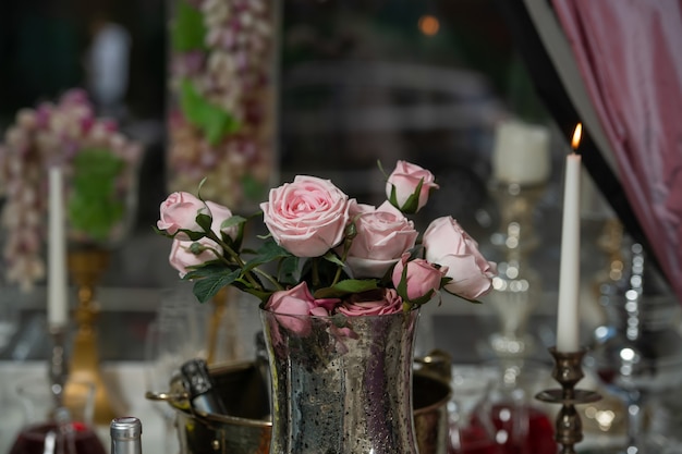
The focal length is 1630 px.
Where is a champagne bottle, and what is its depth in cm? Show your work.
Pixel: (202, 388)
Edge pixels: (187, 362), (217, 414)
Apparent span = √((217 − 187)² + (414 − 362)²) = 60 px
True span ≈ 6.4 cm
Depth = focal length × true span / apparent span = 1630 × 6.4 / 60 = 173.9 cm
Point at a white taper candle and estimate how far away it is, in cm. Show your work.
Pixel: (570, 260)
Edge pixels: (565, 352), (572, 154)
Apparent span = √((572 − 565)² + (352 − 154)²) = 198 px
True span ≈ 21.3 cm
Depth = focal length × true span / apparent span = 1630 × 21.3 / 198 = 175.3 cm
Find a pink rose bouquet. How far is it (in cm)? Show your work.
Pixel: (327, 249)
Edge pixels: (157, 230), (494, 266)
Apparent span = √((494 − 157)² + (266 − 230)²) = 339 px
True span ≈ 33.0 cm
Depth = focal length × true span / apparent span = 1630 × 33.0 / 339 = 158.7 cm
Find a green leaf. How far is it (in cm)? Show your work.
Pixel: (95, 193)
Edge pixels: (94, 238), (97, 148)
Apparent span = √((97 − 94)² + (238 − 148)²) = 90 px
True span ≈ 13.5 cm
Depth = focal length × true span / apparent span = 1630 × 13.5 / 90 = 244.5 cm
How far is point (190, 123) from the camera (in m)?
2.546
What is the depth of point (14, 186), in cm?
244.3
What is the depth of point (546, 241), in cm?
303.4
